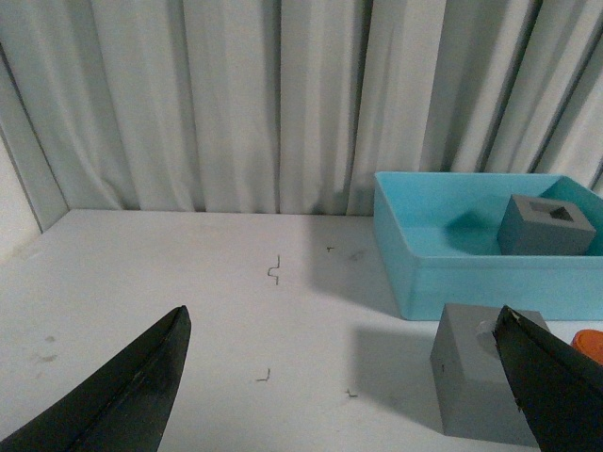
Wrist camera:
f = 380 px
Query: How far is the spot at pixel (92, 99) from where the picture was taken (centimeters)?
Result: The spot at pixel (92, 99) sits about 57.0 cm away.
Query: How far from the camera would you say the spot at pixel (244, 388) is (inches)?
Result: 14.9 in or so.
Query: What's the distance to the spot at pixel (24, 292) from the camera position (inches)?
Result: 19.6 in or so.
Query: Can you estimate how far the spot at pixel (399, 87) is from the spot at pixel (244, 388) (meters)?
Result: Somewhere around 0.438 m.
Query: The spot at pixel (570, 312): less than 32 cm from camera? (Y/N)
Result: N
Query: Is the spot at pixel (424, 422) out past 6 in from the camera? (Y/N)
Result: Y
